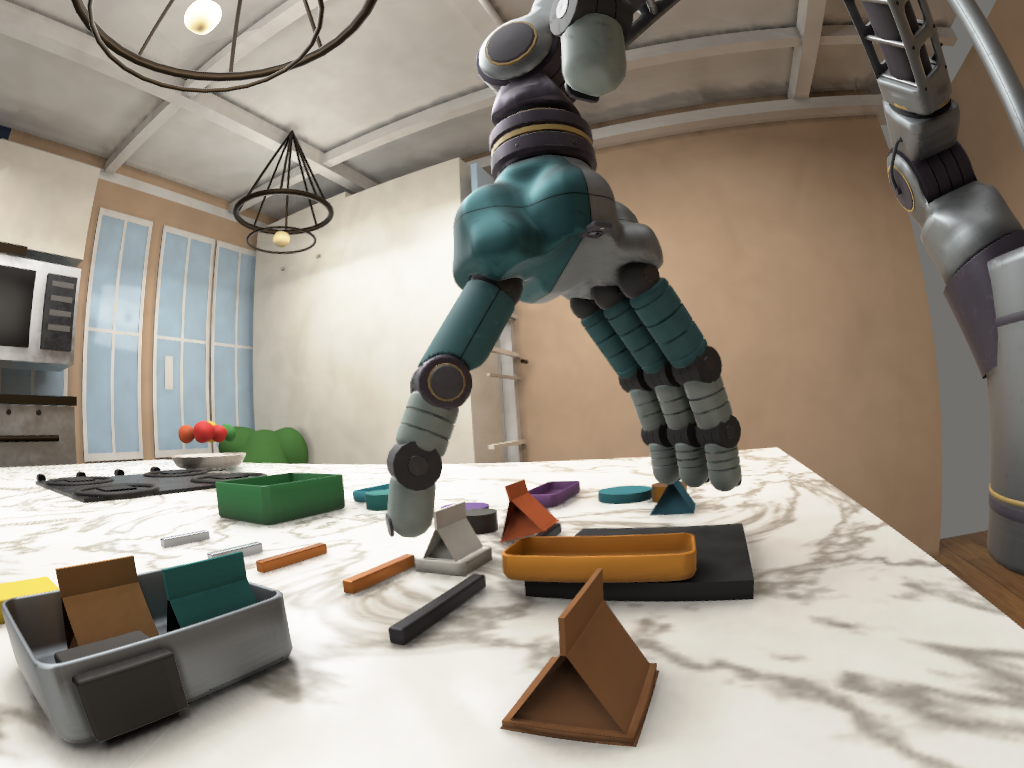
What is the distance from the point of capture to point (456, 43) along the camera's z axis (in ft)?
7.007

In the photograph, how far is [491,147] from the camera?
359 millimetres

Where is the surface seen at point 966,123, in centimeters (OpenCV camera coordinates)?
(299.1, -171.5, 190.8)

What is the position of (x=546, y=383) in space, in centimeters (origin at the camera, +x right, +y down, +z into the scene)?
(21.6, -0.3, 307.4)

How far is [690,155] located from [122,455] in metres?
4.177

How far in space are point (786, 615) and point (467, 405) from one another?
2.591m

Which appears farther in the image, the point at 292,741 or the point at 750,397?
the point at 750,397

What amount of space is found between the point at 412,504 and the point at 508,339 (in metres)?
2.867

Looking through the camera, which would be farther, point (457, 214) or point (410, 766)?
point (457, 214)

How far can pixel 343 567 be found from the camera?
0.367 meters

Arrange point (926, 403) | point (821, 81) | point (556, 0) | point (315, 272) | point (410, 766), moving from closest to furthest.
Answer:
point (410, 766) → point (556, 0) → point (926, 403) → point (821, 81) → point (315, 272)

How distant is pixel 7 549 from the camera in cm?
29.2

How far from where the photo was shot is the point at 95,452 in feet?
7.639

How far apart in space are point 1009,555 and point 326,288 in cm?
359.7

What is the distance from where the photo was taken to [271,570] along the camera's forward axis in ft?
1.141

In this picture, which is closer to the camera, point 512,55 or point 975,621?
point 975,621

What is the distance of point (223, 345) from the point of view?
3.407 m

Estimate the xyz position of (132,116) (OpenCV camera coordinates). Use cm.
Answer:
(-233.7, -164.8, 207.0)

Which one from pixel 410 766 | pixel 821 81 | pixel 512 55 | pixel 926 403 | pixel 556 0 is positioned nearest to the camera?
pixel 410 766

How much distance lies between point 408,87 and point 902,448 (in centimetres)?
355.4

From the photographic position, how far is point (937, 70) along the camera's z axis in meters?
0.374

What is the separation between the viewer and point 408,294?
2.965 m

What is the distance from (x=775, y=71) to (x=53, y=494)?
367.7 cm
